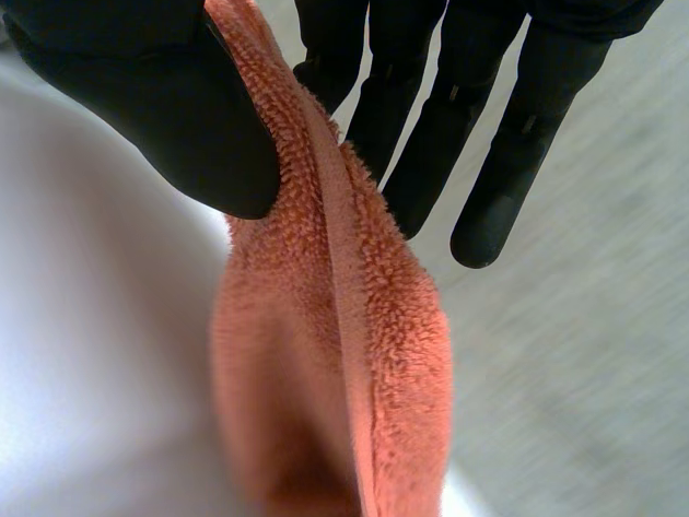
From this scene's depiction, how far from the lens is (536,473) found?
523 mm

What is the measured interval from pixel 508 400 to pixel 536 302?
0.422 ft

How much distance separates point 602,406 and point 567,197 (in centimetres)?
25.3

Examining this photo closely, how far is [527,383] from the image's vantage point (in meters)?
0.53

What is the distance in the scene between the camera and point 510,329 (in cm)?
54.9

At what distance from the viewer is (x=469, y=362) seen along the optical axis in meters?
0.57

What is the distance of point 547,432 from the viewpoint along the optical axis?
52.2cm

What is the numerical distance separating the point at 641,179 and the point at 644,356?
0.21 m

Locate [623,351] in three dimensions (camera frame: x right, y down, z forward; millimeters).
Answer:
(325, 108, 500)

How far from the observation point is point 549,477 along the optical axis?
0.52 m

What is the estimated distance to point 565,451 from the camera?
51.5 cm

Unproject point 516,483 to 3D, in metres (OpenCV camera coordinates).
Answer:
(0.212, 0.277, 0.530)

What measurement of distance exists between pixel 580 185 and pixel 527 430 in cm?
30.9

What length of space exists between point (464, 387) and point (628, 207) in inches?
11.70

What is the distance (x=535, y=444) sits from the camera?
525 millimetres

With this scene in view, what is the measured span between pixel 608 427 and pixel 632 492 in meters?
0.07

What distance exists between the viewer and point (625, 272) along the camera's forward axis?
1.652 feet

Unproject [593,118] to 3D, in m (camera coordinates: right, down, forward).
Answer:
(0.309, -0.174, 0.531)
